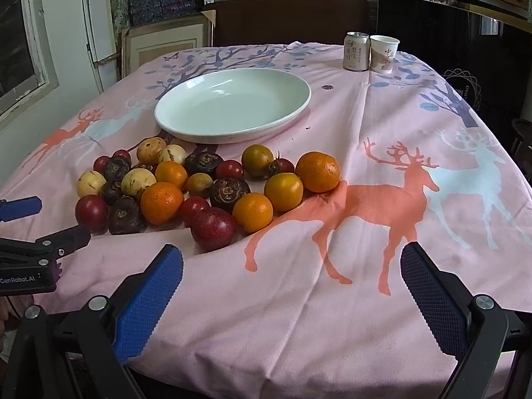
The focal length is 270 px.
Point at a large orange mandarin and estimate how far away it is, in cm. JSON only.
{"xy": [317, 168], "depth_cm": 26.5}
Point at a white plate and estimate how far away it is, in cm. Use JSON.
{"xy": [236, 104], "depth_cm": 45.2}
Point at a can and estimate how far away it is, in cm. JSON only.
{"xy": [356, 45], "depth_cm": 57.8}
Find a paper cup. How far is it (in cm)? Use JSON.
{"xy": [383, 47], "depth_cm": 55.8}
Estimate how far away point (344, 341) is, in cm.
15.3
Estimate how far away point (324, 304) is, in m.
0.18
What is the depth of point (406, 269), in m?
0.10
